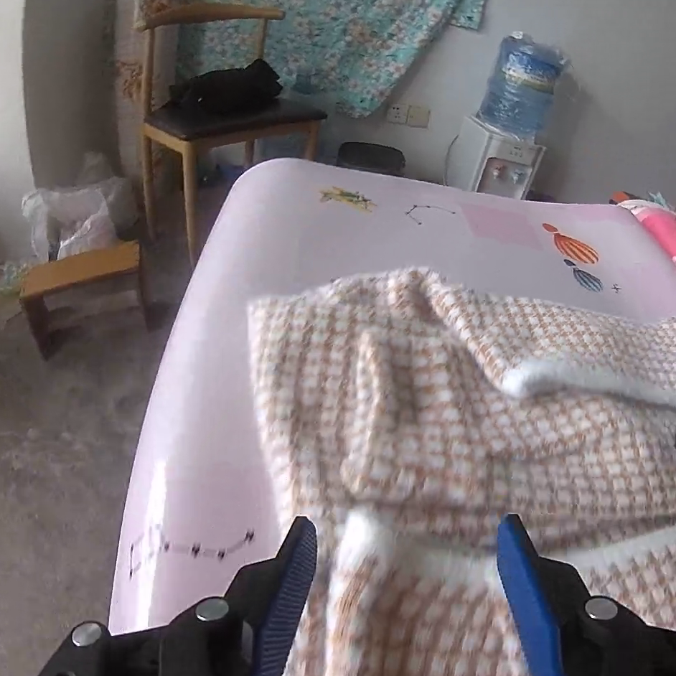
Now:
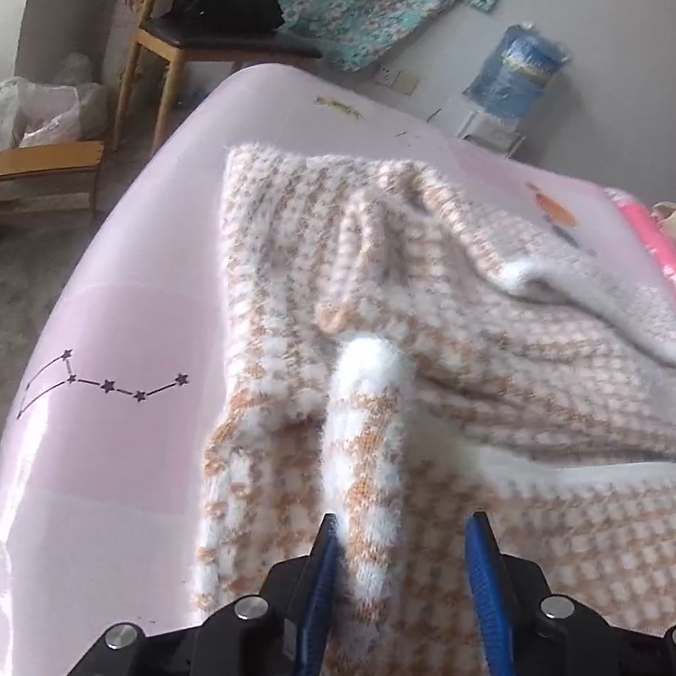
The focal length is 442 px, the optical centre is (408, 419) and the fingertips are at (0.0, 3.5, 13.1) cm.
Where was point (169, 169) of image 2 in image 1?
[200, 329]
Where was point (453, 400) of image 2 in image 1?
[464, 521]
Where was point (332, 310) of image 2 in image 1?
[353, 474]
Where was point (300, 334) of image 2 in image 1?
[331, 497]
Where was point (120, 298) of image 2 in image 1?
[187, 487]
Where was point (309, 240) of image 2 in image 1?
[331, 391]
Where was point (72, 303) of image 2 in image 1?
[151, 487]
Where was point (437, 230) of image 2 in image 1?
[442, 351]
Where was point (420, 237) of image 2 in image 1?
[427, 364]
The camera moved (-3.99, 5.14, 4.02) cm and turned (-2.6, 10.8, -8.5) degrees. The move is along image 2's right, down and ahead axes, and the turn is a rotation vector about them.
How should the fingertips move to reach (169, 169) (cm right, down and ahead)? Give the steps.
Same point in image 1: (200, 329)
Lens distortion: too large to triangulate
Depth by eye ≈ 21.8 cm
Right of the camera ≈ -15.2 cm
Down from the camera ≈ -15.9 cm
From the fingertips = (right, down, depth) - fingertips = (-15.2, -15.9, 21.8) - (0.0, 3.5, 13.1) = (-15.2, -19.4, 8.7) cm
Between the fingers? no
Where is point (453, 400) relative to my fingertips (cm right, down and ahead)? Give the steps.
Same point in image 1: (464, 521)
Lens distortion: small
With the camera's turn undone = (464, 521) rotated by (2.6, -10.8, 8.5) degrees = (366, 501)
Parallax in y = 501 - 400 = 101 px
Pixels from centre = 501 - 419 = 82 px
Depth = (focal length × move down - pixels from centre × move ahead) / parallax = (442 × 5.14 - 82 × 4.02) / 101 = (2271.88 - 329.64) / 101 = 1942.24 / 101 = 19.2 cm
Right of the camera = (x - centre x) × depth / focal length = (453 - 408) × 19.2 / 442 = 2.0 cm
Down from the camera = (y - centre y) × depth / focal length = (400 - 419) × 19.2 / 442 = -0.8 cm
From the fingertips = (right, down, depth) - fingertips = (2.0, -0.8, 19.2) - (0.0, 3.5, 13.1) = (2.0, -4.3, 6.1) cm
Between the fingers? no
